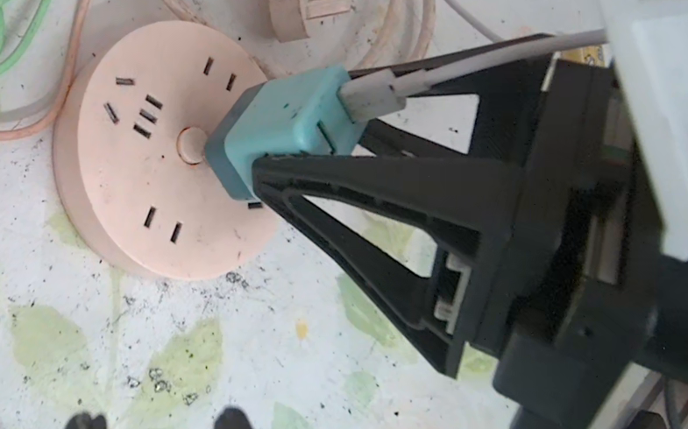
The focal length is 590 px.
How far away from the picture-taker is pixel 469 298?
171 millimetres

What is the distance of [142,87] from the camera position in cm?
21.9

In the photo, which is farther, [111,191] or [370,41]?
[370,41]

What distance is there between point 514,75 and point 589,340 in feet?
0.258

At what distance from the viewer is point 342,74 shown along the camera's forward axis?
0.209 metres

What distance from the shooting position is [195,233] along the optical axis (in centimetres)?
23.3

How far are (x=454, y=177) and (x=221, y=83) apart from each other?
11.9 centimetres

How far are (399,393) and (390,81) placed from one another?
19.6cm

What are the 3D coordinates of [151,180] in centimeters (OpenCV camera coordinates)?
(-7.4, -1.1, 22.0)

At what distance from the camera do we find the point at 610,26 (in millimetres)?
136

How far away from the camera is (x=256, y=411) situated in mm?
284

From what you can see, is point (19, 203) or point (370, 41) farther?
point (370, 41)

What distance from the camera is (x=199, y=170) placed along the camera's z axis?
236 mm

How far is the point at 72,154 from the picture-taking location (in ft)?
0.665

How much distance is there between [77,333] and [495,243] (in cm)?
15.9

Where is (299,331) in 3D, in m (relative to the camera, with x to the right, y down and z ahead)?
(-0.025, 0.052, 0.304)

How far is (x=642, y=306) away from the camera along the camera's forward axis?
147 millimetres

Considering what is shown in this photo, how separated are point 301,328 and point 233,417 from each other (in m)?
0.208

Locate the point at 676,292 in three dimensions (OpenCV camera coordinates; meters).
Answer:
(0.072, 0.015, 0.173)

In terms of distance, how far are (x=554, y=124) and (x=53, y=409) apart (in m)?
0.191
